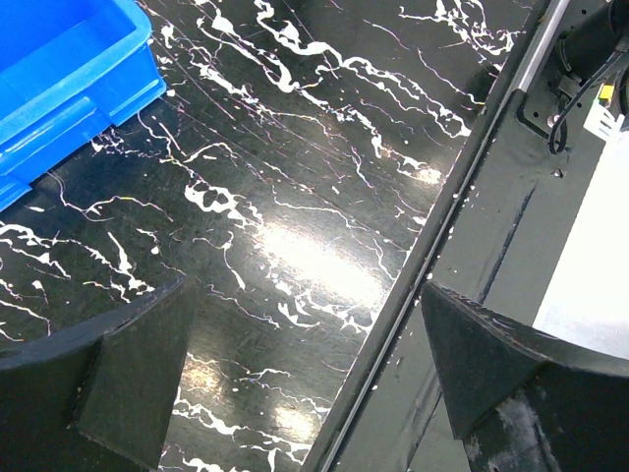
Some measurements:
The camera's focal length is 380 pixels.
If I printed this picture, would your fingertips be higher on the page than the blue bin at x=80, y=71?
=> no
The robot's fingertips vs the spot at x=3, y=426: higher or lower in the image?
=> higher
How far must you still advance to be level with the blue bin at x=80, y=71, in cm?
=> 15 cm
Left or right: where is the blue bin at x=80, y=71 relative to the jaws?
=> left
